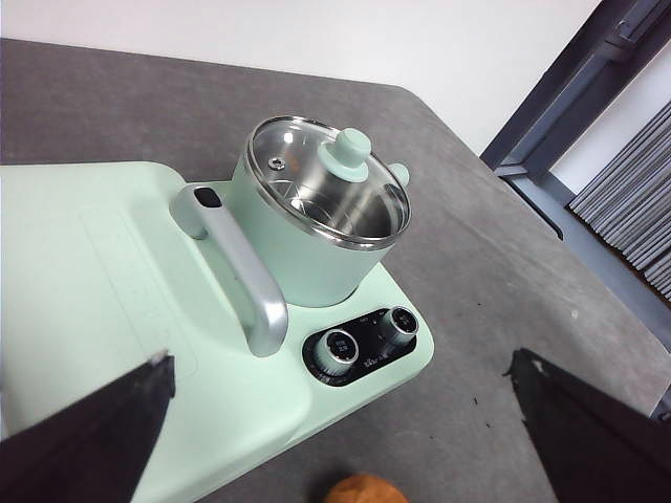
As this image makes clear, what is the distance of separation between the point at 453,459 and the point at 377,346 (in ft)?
0.456

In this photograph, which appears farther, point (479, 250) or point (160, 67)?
point (479, 250)

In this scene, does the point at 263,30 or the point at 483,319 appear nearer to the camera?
the point at 483,319

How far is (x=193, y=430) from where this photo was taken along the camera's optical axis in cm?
27.6

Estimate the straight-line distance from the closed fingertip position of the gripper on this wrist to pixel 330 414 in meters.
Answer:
0.265

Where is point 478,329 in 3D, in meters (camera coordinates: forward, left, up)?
(0.616, -0.175, -0.100)

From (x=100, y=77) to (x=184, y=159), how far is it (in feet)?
0.525

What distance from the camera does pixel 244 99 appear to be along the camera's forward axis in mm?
721

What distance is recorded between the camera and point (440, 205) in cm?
79.2

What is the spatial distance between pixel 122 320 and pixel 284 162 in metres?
0.180

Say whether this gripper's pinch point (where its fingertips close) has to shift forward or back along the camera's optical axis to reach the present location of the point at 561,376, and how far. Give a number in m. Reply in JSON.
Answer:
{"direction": "back", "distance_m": 0.021}

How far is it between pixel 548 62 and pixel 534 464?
4.005 ft

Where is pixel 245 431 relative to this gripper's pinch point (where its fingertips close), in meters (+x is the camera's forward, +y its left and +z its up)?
(0.168, 0.060, -0.080)

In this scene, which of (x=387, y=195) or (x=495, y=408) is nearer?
(x=387, y=195)

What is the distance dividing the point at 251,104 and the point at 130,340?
0.508 meters

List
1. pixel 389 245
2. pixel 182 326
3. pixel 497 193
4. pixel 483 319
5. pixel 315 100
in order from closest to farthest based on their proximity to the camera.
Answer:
pixel 182 326
pixel 389 245
pixel 483 319
pixel 315 100
pixel 497 193

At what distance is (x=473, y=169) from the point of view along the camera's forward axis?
0.963m

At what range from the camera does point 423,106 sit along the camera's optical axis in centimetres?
107.5

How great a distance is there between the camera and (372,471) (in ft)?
1.355

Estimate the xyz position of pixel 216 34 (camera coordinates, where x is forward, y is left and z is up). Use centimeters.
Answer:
(71.1, 18.8, 32.4)

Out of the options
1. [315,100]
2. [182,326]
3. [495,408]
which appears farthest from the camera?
[315,100]

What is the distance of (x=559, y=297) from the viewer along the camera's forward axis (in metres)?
0.774

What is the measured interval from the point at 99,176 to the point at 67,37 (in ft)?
1.138

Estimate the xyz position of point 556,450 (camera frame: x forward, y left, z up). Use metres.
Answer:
(0.100, -0.045, -0.042)

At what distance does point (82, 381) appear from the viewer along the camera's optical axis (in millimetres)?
265

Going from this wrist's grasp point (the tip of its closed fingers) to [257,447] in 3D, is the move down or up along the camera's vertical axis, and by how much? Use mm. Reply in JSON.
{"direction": "down", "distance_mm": 90}

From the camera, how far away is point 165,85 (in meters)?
0.646
